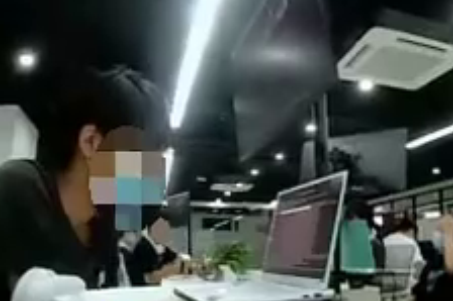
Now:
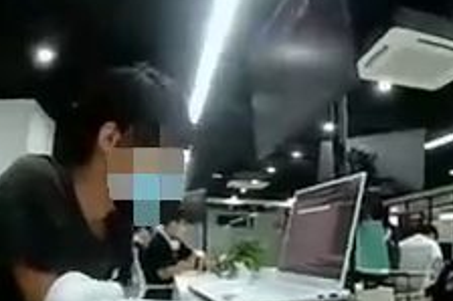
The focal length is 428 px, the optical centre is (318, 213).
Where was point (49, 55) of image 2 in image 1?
[30, 60]
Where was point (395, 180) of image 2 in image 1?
[378, 180]
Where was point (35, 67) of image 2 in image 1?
[17, 72]
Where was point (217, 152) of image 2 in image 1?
[200, 155]
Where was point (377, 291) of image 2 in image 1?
[363, 291]
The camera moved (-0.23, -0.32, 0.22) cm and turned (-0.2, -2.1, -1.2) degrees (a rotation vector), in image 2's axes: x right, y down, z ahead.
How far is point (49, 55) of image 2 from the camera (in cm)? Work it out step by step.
Match in image 1: (30, 60)
Lens distortion: too large to triangulate
Depth by eye ~ 334.3 cm
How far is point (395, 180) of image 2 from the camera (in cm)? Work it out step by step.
Match in image 1: (378, 180)
Lens distortion: small
Without the rotation = (378, 180) rotated by (0.2, 2.1, 1.2) degrees = (395, 180)
Parallax in x = 395 - 395 = 0 px, too small to triangulate
Depth by eye ~ 213.3 cm
